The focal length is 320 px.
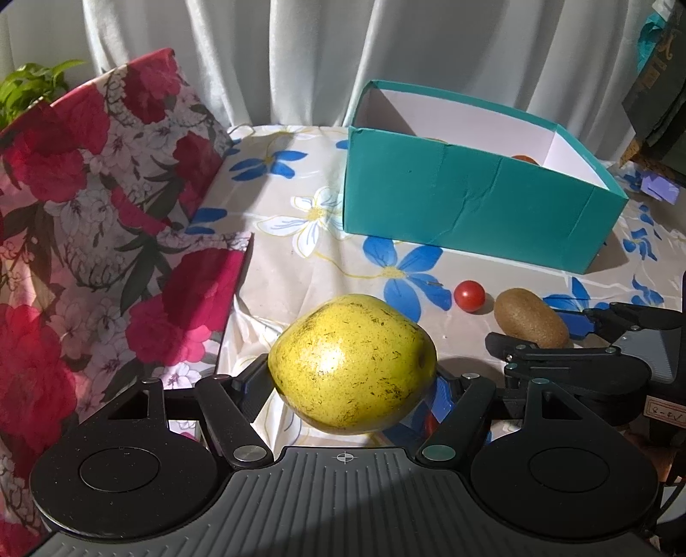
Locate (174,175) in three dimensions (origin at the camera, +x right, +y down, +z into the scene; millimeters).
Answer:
(-186, -119, 305)

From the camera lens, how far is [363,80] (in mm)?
430

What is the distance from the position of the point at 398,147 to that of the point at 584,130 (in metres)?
0.584

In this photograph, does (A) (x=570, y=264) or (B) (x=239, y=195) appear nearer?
(A) (x=570, y=264)

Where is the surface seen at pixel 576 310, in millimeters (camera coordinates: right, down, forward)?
(234, 28, 259)

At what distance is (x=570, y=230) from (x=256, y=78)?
1.651 ft

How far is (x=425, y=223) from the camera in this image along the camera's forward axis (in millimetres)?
287

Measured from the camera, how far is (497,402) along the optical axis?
3.42 inches

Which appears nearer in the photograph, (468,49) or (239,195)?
(239,195)

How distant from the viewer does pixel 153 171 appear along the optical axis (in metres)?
0.284

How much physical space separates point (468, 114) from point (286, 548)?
0.472 m

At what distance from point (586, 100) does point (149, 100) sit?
74.5 cm

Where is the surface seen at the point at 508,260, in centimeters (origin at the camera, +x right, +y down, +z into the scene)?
(17.1, -2.3, 30.1)

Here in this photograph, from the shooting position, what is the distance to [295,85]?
0.432 m

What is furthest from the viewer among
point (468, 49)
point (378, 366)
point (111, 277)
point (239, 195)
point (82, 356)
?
point (468, 49)

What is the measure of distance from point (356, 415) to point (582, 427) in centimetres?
7.2

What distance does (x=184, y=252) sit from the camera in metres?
0.286

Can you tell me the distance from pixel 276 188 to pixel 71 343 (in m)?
0.276

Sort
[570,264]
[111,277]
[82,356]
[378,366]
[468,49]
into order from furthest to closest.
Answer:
1. [468,49]
2. [570,264]
3. [111,277]
4. [82,356]
5. [378,366]

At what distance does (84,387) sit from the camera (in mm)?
182

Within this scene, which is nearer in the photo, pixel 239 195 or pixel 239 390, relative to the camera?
pixel 239 390

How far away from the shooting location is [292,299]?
256mm

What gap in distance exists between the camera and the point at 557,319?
0.690 ft
